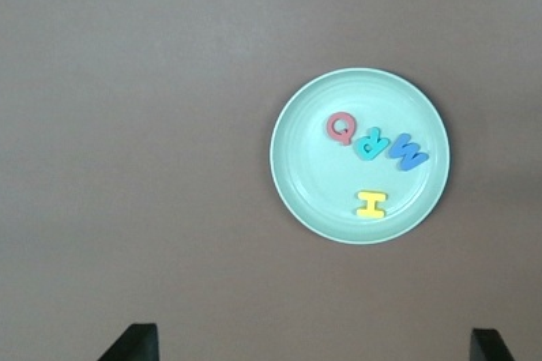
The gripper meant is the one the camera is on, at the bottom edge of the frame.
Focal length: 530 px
> Depth of the yellow H-shaped letter at [369, 196] from the viewer (cm)?
61.2cm.
> Align with the yellow H-shaped letter at [369, 196]: left or right?
Right.
